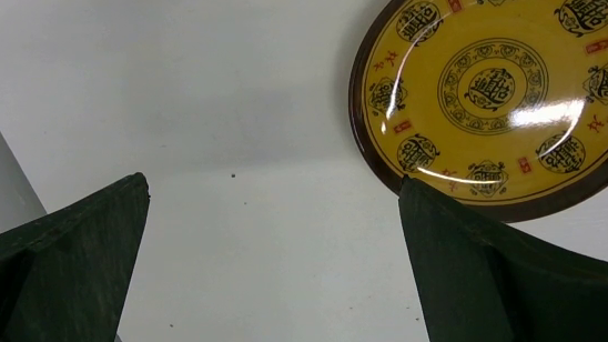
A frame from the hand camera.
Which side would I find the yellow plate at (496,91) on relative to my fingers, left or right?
My answer: right.

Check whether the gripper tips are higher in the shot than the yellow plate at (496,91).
No.

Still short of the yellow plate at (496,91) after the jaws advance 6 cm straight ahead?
Yes

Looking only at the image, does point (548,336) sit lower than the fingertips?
Yes.

